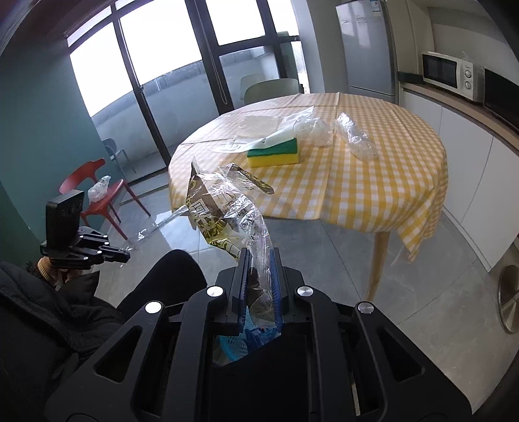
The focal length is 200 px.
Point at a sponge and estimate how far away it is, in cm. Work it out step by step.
Pixel: (285, 153)
Edge pixels: (247, 158), (298, 150)
Span in the image = sqrt((298 - 247)^2 + (158 - 150)^2) = 52 px
Actual span ≈ 9.0 cm
Distance = focal length * actual span / span in the image = 200 * 9.0 / 52 = 34.6 cm
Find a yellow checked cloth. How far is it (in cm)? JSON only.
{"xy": [397, 191], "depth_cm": 23.4}
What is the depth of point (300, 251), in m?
1.064
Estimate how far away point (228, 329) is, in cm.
6.3
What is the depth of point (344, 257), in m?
0.960
